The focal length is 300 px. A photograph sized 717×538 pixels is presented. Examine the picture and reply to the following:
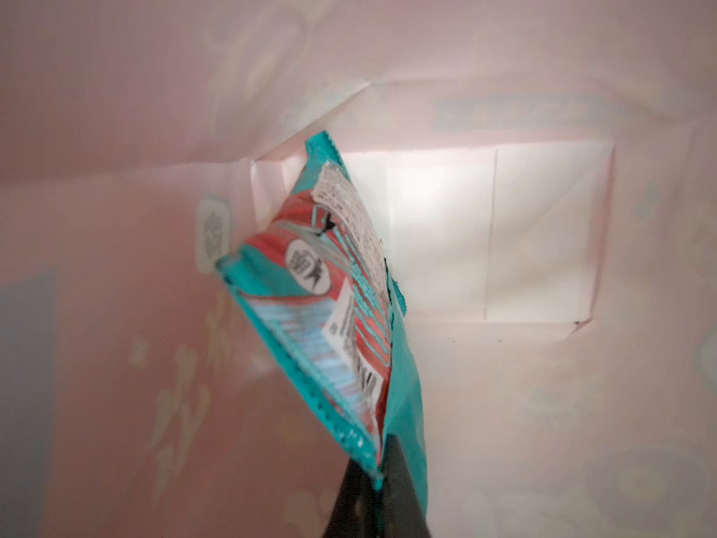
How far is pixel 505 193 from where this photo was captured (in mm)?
208

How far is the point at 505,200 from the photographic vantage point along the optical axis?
0.689 feet

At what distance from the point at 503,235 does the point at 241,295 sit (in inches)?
8.04

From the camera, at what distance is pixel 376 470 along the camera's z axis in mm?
71

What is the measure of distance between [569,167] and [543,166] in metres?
0.017

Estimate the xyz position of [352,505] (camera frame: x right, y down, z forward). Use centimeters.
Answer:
(-0.1, 4.8, 6.4)

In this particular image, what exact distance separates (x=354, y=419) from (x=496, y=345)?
0.581ft

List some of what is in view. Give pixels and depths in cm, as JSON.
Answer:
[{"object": "teal-red packet", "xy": [329, 288], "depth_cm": 7.9}]

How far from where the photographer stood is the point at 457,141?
19.7cm

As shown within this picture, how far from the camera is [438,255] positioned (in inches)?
9.02

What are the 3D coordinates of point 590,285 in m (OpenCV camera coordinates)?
(0.172, 0.012, 0.210)

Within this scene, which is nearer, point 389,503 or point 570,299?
point 389,503

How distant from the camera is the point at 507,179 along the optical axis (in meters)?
0.205

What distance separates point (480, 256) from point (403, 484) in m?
0.185

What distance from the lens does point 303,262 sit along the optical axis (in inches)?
3.04

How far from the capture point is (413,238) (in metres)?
0.228
